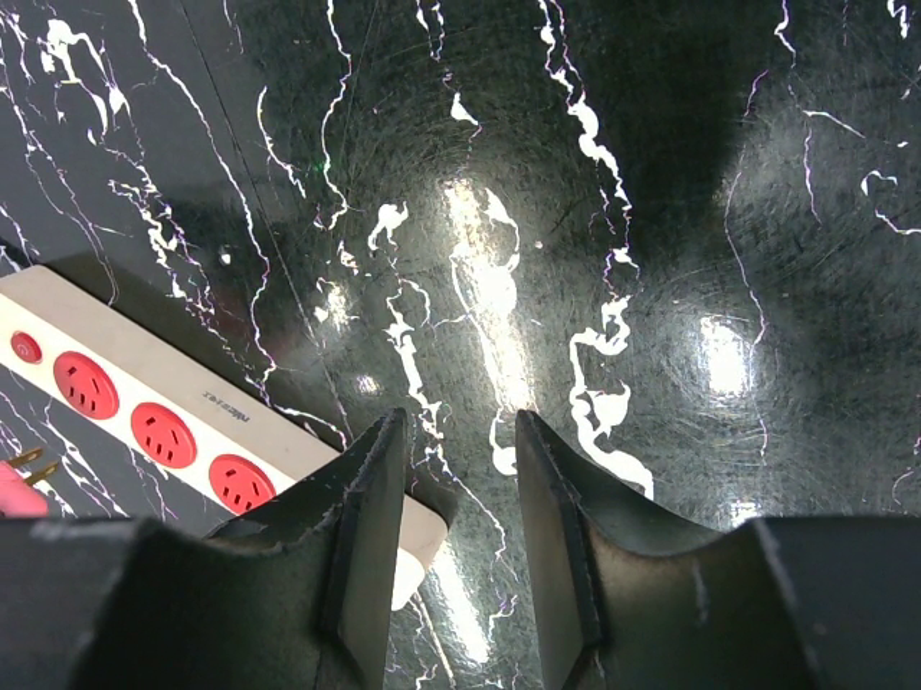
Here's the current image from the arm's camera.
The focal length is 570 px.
Is the round power button within 100 millimeters of the gripper's fingertips by straight-line distance? Yes or no? Answer: No.
Centring the cream power strip horizontally in the frame: does it need to travel right or left? Answer: Right.
